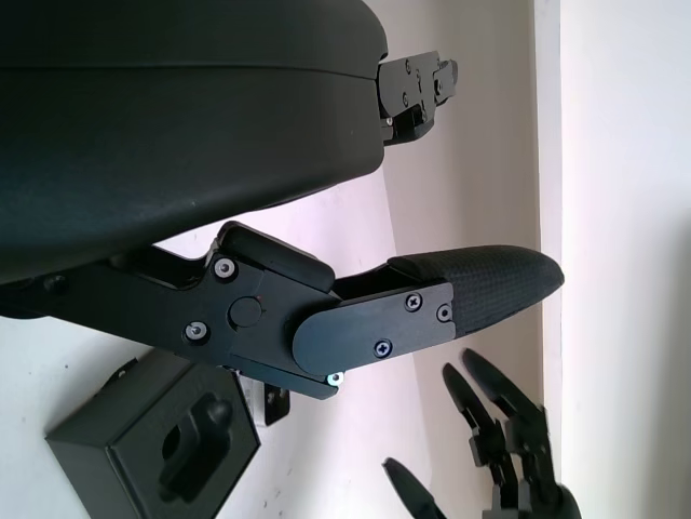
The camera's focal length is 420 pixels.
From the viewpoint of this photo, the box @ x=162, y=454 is 6 inches away.
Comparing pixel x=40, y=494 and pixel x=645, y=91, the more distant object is pixel x=645, y=91.
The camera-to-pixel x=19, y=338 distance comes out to 5 inches.
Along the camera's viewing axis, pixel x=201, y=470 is 6 inches out.
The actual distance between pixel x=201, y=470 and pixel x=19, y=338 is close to 3 inches.
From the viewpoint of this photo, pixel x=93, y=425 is 5 inches away.
